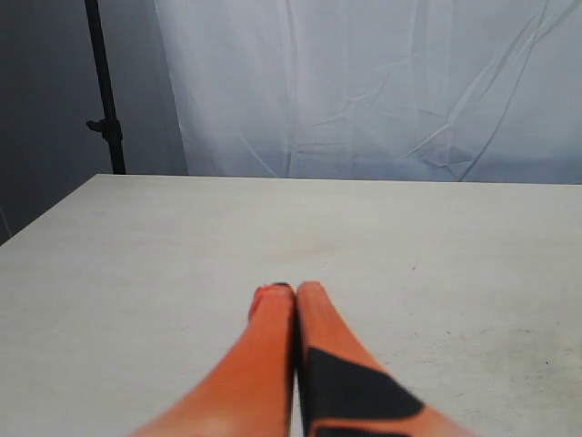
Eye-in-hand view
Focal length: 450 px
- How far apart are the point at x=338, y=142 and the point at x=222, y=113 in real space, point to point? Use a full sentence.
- A straight line from the point at x=338, y=142 to the point at x=222, y=113 would be 20.1 cm long.
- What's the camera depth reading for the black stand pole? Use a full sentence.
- Along the camera's viewing axis, the black stand pole is 72.4 cm out.
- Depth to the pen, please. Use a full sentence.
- This photo doesn't show any pen.
